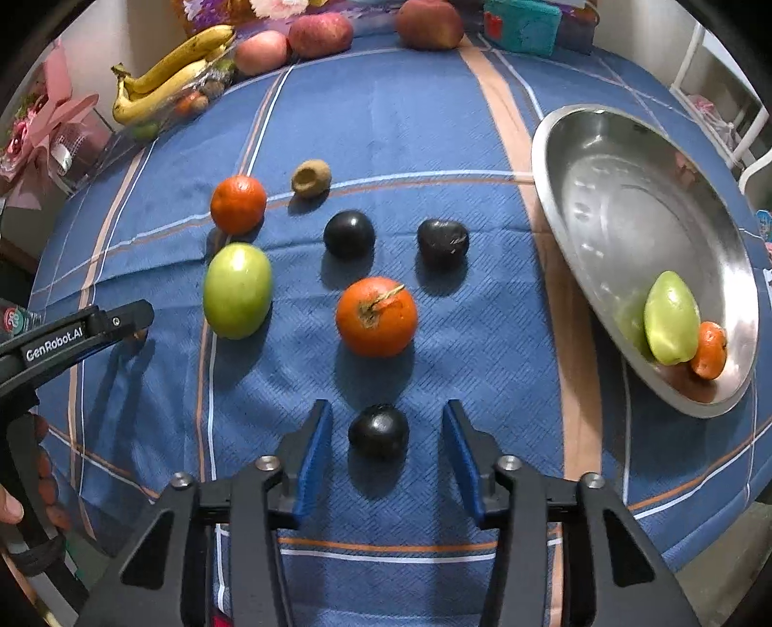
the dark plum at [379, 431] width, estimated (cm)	2.5
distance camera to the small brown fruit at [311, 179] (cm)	15.7
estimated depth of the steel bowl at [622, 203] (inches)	5.7
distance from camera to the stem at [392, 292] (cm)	11.9
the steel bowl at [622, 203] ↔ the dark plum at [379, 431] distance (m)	0.219
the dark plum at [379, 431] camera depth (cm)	11.8
